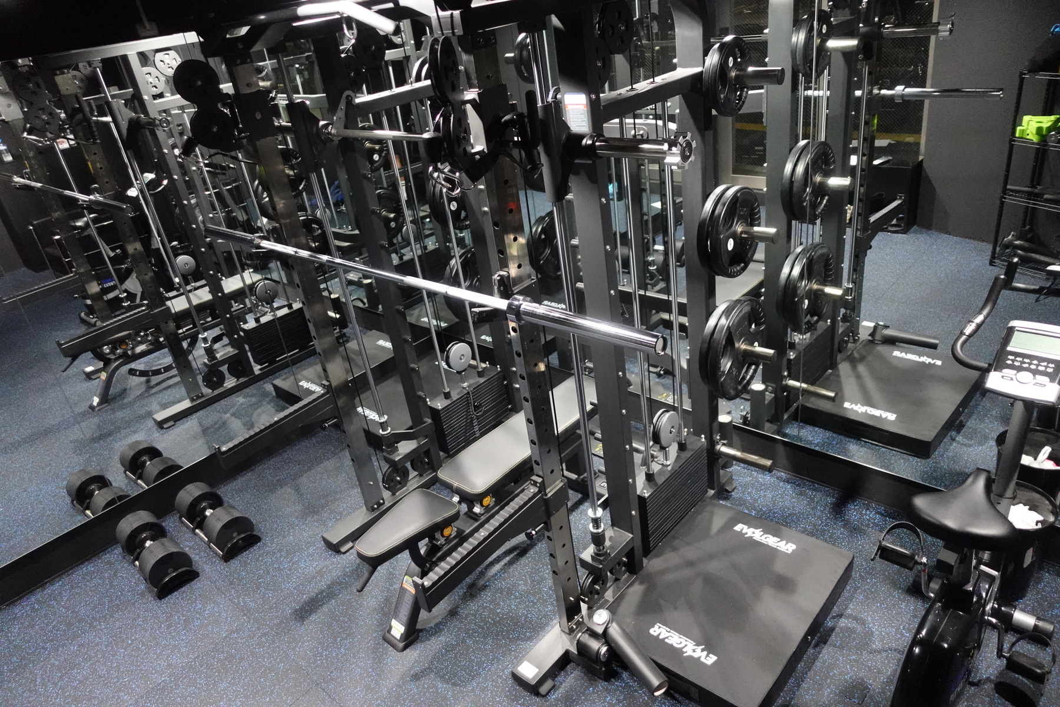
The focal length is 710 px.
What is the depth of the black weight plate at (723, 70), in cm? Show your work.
Opposite edges: (730, 35), (730, 117)
Real size ~ 25.4 cm
Apparent size = 117 - 35 = 82 px
Distance = focal length * real size / apparent size = 710 * 25.4 / 82 = 219.9 cm
